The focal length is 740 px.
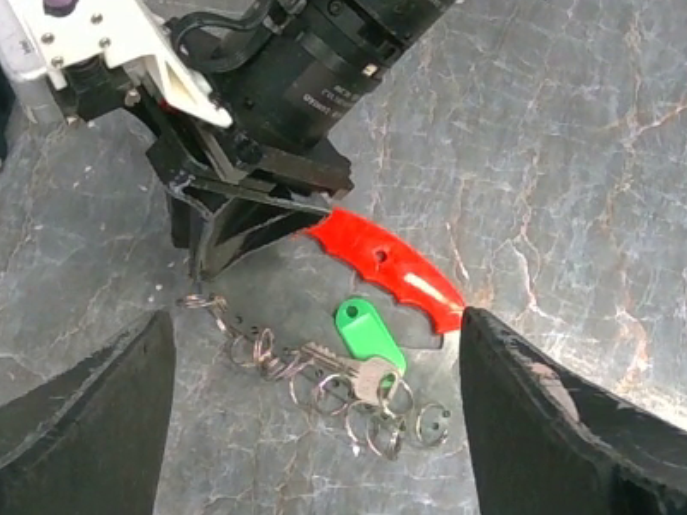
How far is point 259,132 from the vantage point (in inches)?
10.76

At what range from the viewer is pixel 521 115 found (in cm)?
43.1

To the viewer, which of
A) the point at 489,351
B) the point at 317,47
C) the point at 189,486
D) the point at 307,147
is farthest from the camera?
the point at 189,486

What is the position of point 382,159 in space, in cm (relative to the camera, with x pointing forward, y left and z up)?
(41.6, -2.2, 5.5)

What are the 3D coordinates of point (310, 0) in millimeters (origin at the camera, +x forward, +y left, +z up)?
(259, 12, 91)

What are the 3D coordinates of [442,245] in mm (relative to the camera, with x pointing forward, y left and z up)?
(408, -54, 7)

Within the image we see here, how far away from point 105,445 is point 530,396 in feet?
0.19

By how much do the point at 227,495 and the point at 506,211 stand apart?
21.2cm

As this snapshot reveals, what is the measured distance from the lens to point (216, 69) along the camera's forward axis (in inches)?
10.80

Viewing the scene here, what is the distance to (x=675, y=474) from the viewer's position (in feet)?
0.24

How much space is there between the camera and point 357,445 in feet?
1.25

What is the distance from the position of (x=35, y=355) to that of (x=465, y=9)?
0.31 meters

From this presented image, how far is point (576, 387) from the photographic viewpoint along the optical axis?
0.10 metres

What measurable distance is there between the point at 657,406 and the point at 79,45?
0.34 meters

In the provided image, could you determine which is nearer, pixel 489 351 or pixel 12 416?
pixel 12 416

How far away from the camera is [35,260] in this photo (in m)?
0.39

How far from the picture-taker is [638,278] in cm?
41.5

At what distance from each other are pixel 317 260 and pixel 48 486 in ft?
1.05

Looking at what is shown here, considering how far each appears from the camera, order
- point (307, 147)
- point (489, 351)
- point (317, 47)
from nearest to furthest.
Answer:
point (489, 351) < point (317, 47) < point (307, 147)

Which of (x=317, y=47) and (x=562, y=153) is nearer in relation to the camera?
(x=317, y=47)

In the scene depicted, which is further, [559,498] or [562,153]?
[562,153]

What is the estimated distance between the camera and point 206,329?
386mm

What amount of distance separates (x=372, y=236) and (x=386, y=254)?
1.2 cm
